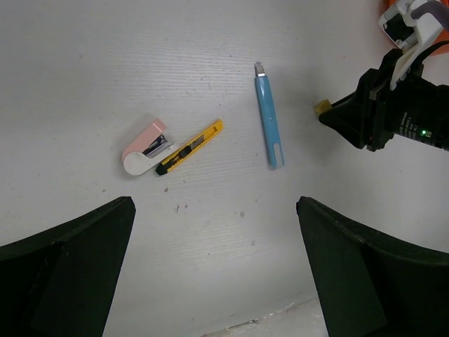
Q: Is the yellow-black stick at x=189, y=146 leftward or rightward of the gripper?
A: left
